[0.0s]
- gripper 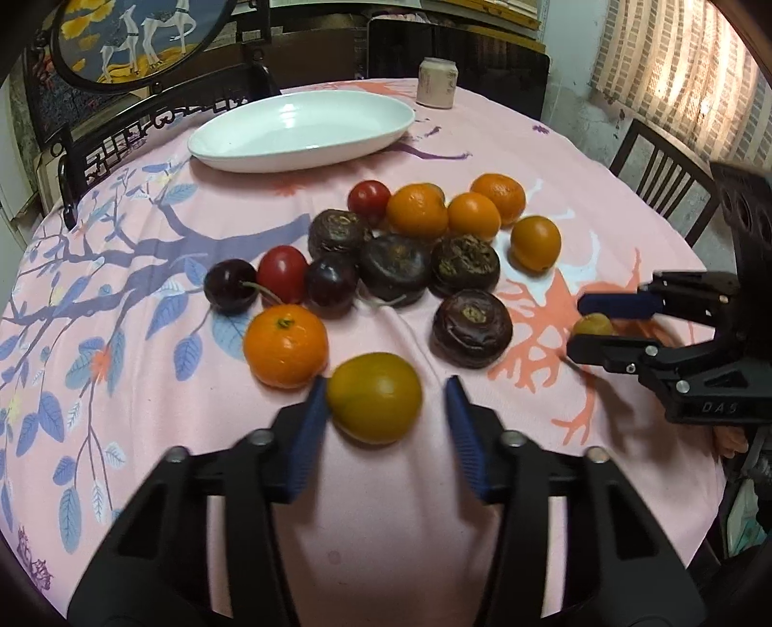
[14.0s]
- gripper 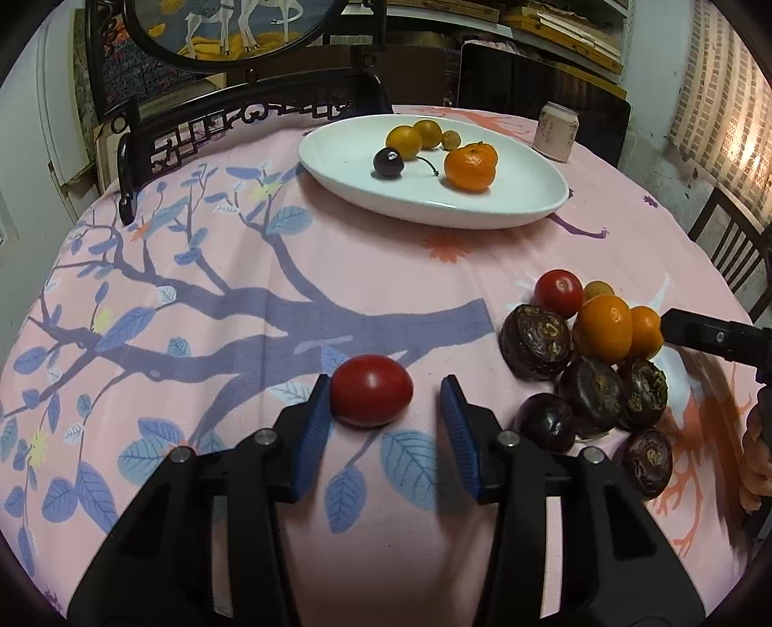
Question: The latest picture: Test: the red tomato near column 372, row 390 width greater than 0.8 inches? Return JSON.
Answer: {"result": true}

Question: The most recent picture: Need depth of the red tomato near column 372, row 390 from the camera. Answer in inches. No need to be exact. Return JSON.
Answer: {"result_in": 4}

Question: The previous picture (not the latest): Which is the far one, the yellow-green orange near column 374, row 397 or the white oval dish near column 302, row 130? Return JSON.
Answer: {"result": "white oval dish"}

